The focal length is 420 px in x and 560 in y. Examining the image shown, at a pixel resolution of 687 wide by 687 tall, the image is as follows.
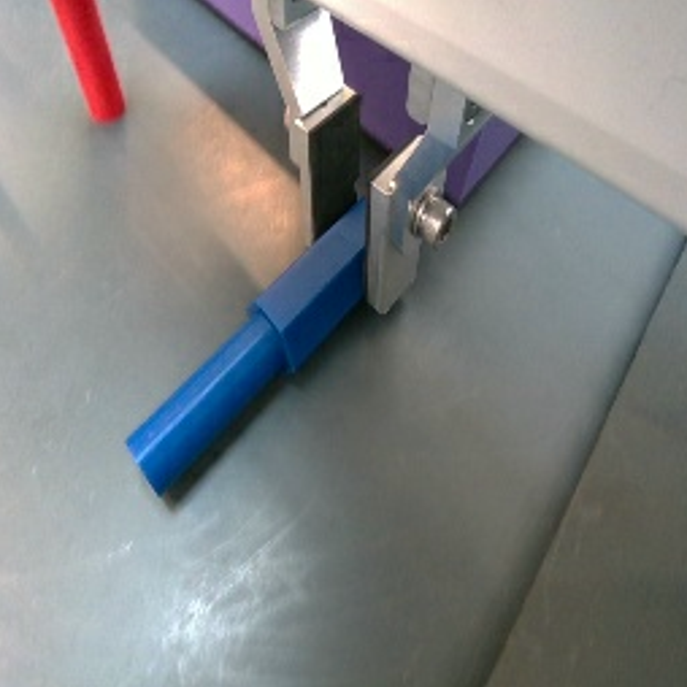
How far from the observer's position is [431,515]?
12.3cm

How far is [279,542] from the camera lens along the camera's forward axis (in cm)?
11.7

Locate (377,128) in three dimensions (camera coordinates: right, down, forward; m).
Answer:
(0.014, -0.069, 0.179)

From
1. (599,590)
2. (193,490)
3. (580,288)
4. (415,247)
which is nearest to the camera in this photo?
(599,590)

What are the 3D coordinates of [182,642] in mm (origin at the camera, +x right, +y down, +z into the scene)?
(-40, 56, 104)

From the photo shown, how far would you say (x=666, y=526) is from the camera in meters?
0.101

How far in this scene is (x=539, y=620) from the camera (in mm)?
102

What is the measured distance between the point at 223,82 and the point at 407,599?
184 mm

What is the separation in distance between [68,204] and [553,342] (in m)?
0.186

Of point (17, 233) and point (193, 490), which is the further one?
point (17, 233)

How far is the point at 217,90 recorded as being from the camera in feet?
0.643

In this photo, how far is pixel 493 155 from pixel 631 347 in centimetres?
7.6

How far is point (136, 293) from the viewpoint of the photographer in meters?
0.146

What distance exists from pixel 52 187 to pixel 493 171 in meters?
0.184

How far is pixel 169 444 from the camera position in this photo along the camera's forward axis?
123 mm

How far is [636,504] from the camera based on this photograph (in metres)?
0.108

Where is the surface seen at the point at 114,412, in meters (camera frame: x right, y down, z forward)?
(-0.070, 0.016, 0.127)

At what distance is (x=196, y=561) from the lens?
0.113 meters

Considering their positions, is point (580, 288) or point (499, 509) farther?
point (580, 288)

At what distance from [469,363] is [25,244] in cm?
16.3

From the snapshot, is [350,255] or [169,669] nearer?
[169,669]

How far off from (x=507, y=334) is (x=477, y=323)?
0.43 inches

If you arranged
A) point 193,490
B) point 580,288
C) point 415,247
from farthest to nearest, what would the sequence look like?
point 580,288, point 415,247, point 193,490
